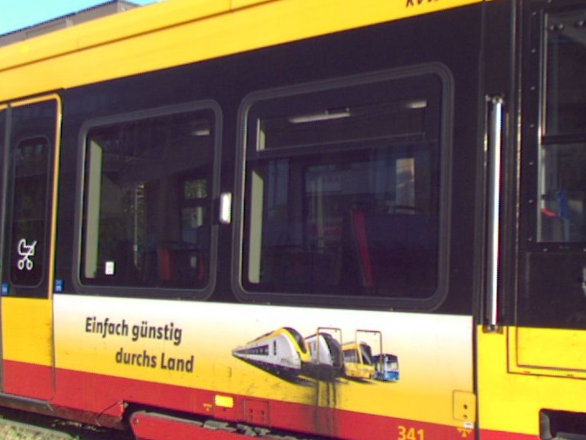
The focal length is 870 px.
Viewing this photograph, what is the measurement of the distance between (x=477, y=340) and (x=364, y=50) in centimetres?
166

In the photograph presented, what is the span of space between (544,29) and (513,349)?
1500 millimetres

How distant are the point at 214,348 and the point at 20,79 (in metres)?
3.13

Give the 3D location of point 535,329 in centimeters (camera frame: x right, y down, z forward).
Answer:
(114, 50, 410)

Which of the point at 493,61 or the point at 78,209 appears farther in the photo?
the point at 78,209

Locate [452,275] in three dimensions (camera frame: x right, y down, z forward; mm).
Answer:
(812, 277, 4426)

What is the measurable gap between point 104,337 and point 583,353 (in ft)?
11.4

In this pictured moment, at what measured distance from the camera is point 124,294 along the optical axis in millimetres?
6033

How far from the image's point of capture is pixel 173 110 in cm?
593

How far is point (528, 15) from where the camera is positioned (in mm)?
4276

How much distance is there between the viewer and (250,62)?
542 cm

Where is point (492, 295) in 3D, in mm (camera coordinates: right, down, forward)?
(967, 358, 4208)

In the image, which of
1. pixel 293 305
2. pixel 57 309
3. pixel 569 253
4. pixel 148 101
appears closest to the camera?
pixel 569 253

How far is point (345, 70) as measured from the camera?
4953 millimetres

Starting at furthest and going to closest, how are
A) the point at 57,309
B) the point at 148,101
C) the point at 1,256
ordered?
the point at 1,256
the point at 57,309
the point at 148,101

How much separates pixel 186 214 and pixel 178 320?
396 cm

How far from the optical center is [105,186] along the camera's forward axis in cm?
680

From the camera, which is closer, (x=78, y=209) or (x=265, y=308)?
(x=265, y=308)

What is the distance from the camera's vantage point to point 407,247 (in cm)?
518

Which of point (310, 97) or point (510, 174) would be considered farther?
point (310, 97)

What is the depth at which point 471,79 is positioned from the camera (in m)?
4.39

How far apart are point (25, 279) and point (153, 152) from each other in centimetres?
204

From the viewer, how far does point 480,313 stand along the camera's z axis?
13.8 ft
